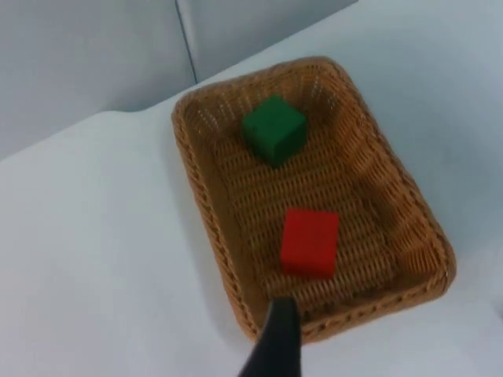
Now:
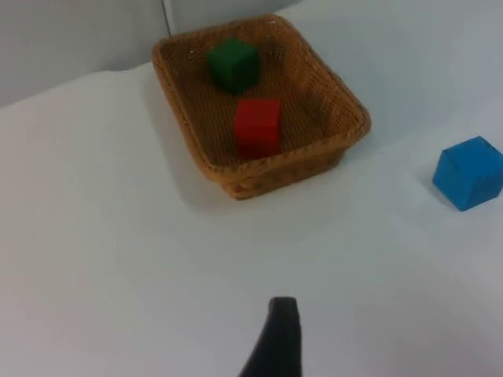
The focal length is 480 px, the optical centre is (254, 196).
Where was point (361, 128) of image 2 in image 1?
[445, 277]
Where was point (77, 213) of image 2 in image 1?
[93, 343]
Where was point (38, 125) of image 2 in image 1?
[38, 197]
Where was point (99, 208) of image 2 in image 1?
[118, 337]
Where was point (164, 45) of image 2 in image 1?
[188, 106]
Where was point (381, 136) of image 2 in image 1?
[455, 240]
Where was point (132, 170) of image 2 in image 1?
[154, 277]
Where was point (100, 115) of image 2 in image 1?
[111, 186]
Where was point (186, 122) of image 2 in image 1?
[222, 248]
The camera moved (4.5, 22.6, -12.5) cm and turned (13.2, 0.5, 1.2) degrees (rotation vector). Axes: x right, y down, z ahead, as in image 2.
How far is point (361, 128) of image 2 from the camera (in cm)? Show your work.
Same point in image 1: (445, 277)
Lens distortion: small
With the camera's turn undone = (445, 277) rotated by (-13.2, -0.5, -1.2) degrees = (456, 393)
Disparity in y = 393 - 128 = 265 px
Pixels from centre = 393 - 196 = 197 px
Depth = (focal length * move down - pixels from centre * move ahead) / disparity = (480 * 22.6 - 197 * (-12.5)) / 265 = (10848 - (-2462.5)) / 265 = 13310.5 / 265 = 50.2 cm
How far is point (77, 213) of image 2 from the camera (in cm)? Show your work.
Same point in image 1: (93, 343)
Lens distortion: small
With the camera's turn undone = (93, 343) rotated by (-13.2, -0.5, -1.2) degrees = (75, 480)
Disparity in y = 480 - 213 = 267 px
Pixels from centre = 480 - 196 = 284 px
Depth = (focal length * move down - pixels from centre * move ahead) / disparity = (480 * 22.6 - 284 * (-12.5)) / 267 = (10848 - (-3550)) / 267 = 14398 / 267 = 53.9 cm
